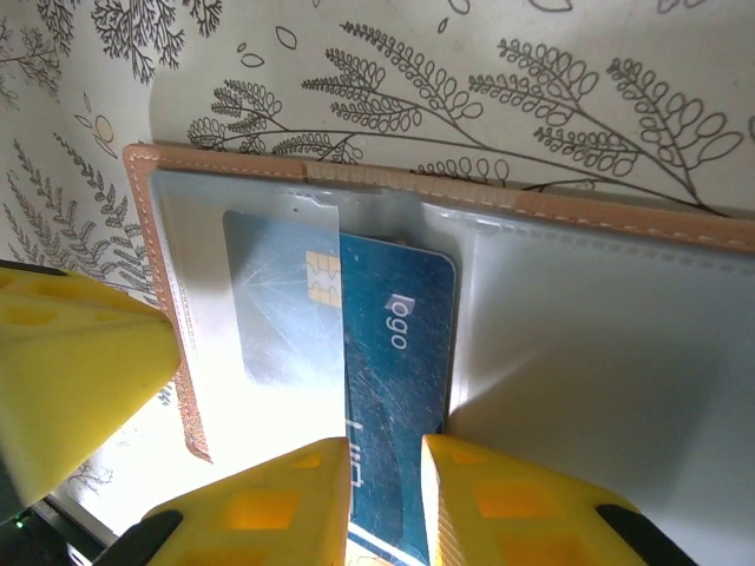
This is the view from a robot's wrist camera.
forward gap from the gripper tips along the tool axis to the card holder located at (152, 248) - 2.0 inches
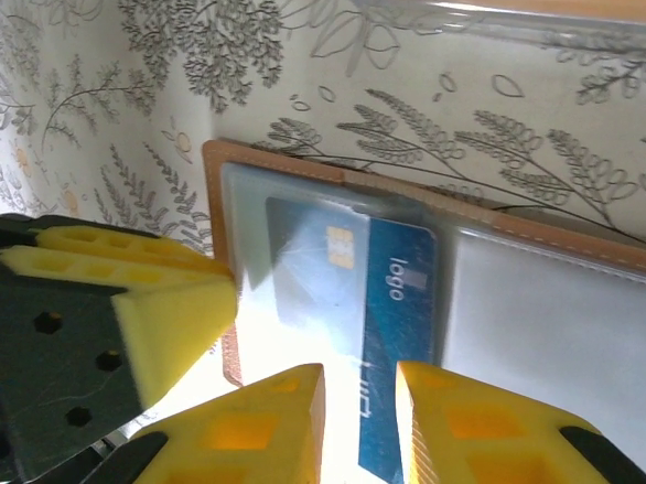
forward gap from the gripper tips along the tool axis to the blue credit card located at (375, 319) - 1.0 inches
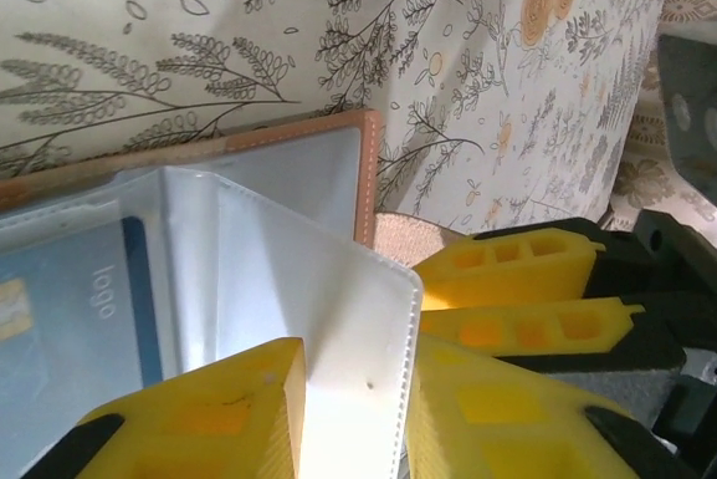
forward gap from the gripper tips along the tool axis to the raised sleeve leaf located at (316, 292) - 0.2 inches
